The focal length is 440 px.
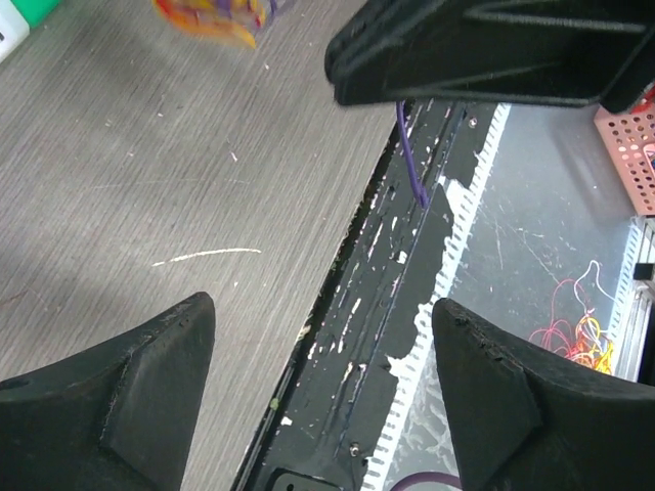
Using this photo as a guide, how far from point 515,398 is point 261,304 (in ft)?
0.887

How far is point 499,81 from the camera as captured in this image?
126 millimetres

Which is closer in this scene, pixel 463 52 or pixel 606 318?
pixel 463 52

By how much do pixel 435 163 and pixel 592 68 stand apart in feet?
1.069

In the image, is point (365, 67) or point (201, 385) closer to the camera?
point (365, 67)

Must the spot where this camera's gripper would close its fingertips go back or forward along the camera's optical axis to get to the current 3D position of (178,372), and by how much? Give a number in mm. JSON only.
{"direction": "back", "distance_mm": 36}

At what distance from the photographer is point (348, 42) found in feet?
0.361

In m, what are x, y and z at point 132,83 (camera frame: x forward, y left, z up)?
(0.290, 0.128, 0.107)

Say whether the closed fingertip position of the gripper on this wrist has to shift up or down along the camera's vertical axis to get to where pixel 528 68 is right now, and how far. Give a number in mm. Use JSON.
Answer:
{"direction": "up", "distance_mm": 70}

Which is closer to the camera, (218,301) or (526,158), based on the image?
(218,301)

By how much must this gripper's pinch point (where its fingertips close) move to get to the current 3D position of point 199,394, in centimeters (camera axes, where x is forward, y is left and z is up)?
(-1.7, 3.6, -2.6)

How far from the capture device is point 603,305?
2.068ft

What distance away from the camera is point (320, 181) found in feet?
1.218

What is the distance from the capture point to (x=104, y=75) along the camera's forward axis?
0.281 metres

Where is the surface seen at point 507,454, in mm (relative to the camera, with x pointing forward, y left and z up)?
(85, -35, -41)

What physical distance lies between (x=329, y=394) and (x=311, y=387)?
0.061 feet

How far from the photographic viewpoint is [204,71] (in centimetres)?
31.7

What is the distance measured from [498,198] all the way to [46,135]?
436 mm

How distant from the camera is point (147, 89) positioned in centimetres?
29.5

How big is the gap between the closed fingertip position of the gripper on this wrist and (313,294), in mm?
216

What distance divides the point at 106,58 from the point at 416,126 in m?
0.276

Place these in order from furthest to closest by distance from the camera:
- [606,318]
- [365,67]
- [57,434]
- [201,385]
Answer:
[606,318], [201,385], [365,67], [57,434]

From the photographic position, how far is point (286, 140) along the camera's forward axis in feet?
1.161

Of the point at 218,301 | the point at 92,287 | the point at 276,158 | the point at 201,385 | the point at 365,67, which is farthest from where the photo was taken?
the point at 276,158

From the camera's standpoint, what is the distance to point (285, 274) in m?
0.350

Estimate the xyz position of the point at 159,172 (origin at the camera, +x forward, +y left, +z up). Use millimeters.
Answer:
(298, 114, 49)

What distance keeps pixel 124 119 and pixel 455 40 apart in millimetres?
244
